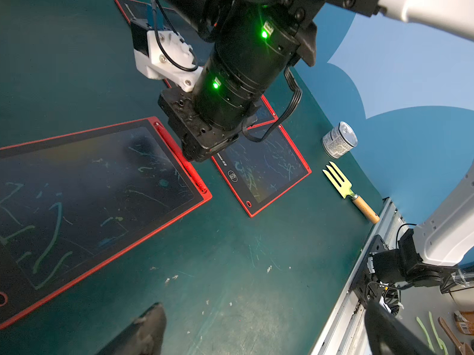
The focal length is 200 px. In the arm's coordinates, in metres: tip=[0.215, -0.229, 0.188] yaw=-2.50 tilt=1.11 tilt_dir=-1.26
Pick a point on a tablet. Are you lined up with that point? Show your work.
Tablet: pixel (262, 168)
Going straight down, the gripper lands at: (178, 311)
Offset right in the image ≈ 0.105 m
Offset up in the image ≈ 0.219 m
Image right, in the arm's axes = (cos(yaw), sin(yaw)) = (cos(-2.50), sin(-2.50)) = (-0.801, -0.598)
Image up, in the arm's axes = (-sin(yaw), cos(yaw)) = (0.598, -0.801)
Move = offset right * image right + offset up * image up = 0.105 * (-0.801, -0.598) + 0.219 * (0.598, -0.801) = (0.047, -0.238) m
Target = tip + move = (0.215, -0.229) + (0.047, -0.238) = (0.262, -0.467) m
Distance to move = sqrt(0.047^2 + (-0.238)^2) = 0.243 m
Lined up (within 0.02 m)? 0.243 >= 0.02, so no
